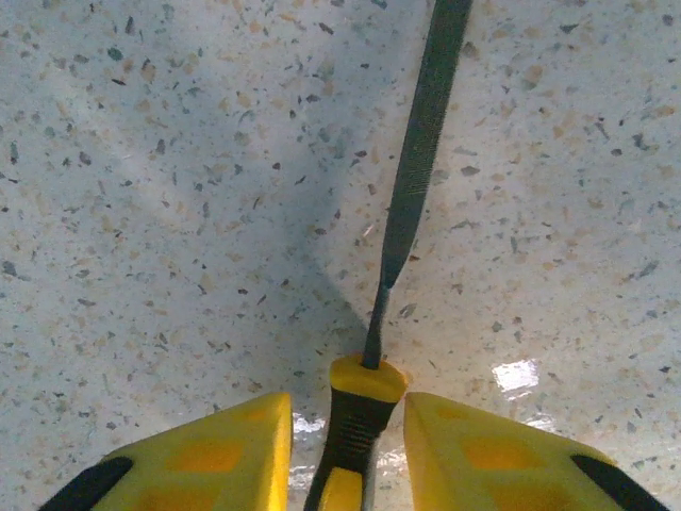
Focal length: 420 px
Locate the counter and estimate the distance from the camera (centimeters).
(160, 160), 10cm
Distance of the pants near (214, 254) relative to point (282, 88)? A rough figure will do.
Not in the image
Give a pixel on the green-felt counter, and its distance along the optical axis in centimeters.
Not in frame
